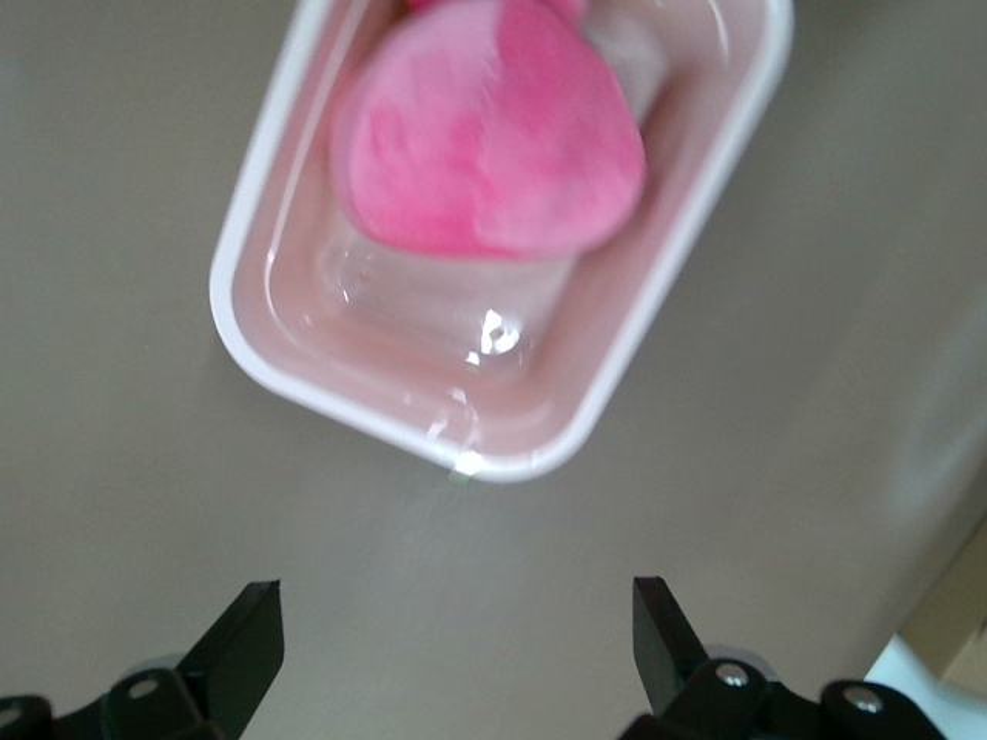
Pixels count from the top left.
**Question:** Should you shift left or right to be lined up with the box @ (258, 248)?
**Answer:** left

